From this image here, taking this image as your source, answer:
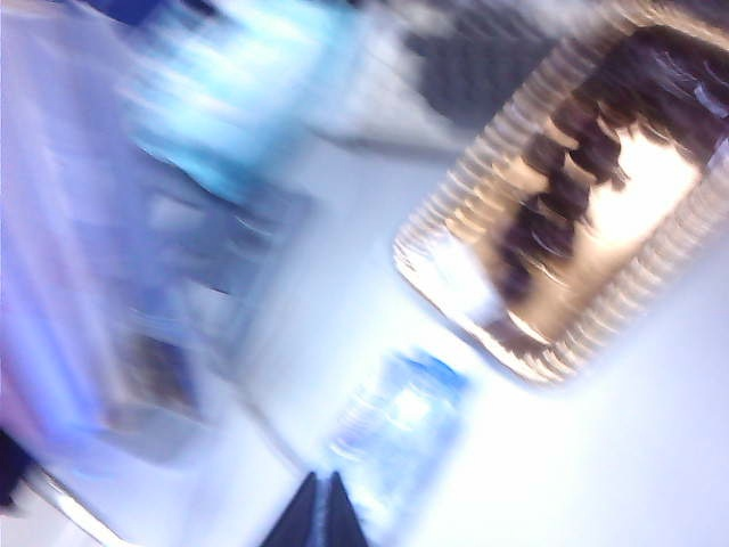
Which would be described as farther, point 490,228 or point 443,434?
point 490,228

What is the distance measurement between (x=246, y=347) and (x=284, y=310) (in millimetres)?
37

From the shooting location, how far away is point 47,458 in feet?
1.228

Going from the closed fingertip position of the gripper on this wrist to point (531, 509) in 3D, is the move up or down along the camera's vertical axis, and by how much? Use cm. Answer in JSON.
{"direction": "down", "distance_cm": 9.4}

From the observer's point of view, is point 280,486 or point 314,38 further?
point 314,38

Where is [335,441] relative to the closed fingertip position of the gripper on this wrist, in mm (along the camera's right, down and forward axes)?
(-14, 71, 234)

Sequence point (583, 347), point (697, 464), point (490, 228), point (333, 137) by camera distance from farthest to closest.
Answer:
1. point (333, 137)
2. point (490, 228)
3. point (583, 347)
4. point (697, 464)

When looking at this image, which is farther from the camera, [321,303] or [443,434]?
[321,303]

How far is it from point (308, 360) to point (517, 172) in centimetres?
20.2

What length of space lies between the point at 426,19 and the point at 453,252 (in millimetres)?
257

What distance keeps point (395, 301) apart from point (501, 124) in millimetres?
165

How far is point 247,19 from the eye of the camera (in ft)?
1.618

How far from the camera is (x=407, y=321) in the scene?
1.164ft

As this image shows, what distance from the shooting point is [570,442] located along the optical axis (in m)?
0.297

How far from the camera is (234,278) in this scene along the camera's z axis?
40.7 cm

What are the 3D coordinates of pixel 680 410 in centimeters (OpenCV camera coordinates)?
(17.3, 7.7, 29.0)

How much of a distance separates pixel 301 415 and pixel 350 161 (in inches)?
8.32

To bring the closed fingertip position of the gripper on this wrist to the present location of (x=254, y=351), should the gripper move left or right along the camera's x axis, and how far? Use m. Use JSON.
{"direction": "left", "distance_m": 0.075}

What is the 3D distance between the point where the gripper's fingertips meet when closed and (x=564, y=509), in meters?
0.237

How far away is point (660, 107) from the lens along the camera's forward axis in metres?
0.328

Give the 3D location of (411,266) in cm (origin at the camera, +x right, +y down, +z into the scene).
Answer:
(2.9, -0.4, 37.3)

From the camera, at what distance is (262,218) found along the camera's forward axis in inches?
16.91

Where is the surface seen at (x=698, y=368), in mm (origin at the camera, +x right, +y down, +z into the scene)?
(187, 55, 297)

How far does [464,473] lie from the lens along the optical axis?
0.993 feet

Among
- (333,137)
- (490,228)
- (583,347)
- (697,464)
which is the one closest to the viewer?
(697,464)

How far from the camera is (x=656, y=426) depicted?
28.9cm

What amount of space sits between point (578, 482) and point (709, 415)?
81mm
